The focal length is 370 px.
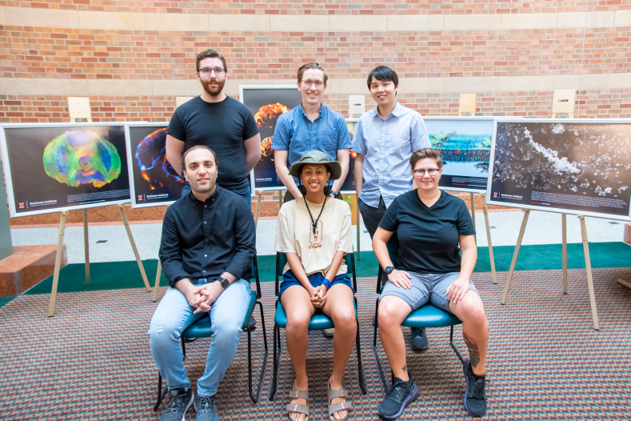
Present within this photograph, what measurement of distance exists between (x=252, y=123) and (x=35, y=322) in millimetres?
2224

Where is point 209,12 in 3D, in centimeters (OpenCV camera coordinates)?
(-143, -267, 503)

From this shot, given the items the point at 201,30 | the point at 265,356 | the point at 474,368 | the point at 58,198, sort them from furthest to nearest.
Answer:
the point at 201,30 > the point at 58,198 > the point at 265,356 > the point at 474,368

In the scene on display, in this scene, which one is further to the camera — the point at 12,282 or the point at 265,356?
the point at 12,282

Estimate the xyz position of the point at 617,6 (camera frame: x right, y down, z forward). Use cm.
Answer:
(425, -287, 523)

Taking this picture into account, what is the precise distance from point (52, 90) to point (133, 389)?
15.5ft

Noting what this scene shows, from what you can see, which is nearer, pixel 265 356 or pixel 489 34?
pixel 265 356

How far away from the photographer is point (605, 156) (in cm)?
252

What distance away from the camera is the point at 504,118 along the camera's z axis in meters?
2.86

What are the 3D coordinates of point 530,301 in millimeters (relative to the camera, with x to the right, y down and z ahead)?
(1702, 719, 2940)

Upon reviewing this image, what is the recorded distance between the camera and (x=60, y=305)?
10.1 ft

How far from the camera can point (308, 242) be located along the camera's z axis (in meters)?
2.07

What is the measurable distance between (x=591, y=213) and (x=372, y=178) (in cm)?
155

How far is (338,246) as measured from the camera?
209 centimetres

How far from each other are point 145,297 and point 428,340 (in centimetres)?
235

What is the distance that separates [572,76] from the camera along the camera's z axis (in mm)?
5379

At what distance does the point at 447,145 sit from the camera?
336cm

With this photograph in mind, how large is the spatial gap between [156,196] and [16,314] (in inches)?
54.6

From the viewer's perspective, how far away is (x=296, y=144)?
255 centimetres

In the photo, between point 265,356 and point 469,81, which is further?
point 469,81

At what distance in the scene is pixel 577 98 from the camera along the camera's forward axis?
546cm

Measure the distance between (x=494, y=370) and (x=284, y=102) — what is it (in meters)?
2.81

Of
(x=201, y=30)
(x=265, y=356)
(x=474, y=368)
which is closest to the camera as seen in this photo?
(x=474, y=368)
